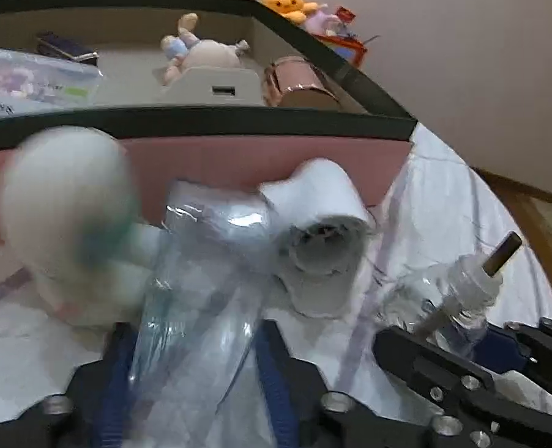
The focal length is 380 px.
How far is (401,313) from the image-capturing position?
0.488 ft

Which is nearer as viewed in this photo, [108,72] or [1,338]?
[1,338]

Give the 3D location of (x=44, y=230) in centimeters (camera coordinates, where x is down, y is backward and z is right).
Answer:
(0.1, -8.2, -5.8)

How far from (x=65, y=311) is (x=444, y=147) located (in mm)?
338

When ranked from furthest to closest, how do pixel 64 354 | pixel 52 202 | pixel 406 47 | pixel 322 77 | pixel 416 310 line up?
1. pixel 406 47
2. pixel 322 77
3. pixel 416 310
4. pixel 64 354
5. pixel 52 202

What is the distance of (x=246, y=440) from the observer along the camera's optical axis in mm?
107

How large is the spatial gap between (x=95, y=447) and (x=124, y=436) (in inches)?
1.58

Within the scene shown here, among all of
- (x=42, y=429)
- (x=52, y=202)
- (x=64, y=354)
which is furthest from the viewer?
(x=64, y=354)

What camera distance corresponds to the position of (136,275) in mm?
113

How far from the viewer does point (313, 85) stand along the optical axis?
0.707ft

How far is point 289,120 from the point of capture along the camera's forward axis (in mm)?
152

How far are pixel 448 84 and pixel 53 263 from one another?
6.258 feet

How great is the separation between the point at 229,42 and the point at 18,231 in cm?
31.0

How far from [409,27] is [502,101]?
0.782m

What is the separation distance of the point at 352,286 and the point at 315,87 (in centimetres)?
11.5

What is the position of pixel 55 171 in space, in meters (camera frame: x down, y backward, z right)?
(-0.014, -0.084, -0.056)

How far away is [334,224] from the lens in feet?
0.441

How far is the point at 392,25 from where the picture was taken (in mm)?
1357

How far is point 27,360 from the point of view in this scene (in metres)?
0.099

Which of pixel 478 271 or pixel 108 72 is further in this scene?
pixel 108 72

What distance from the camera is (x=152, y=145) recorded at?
0.419ft

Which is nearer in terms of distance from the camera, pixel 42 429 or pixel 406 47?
pixel 42 429

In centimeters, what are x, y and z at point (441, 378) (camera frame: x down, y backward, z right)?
(5.2, -11.6, 6.1)
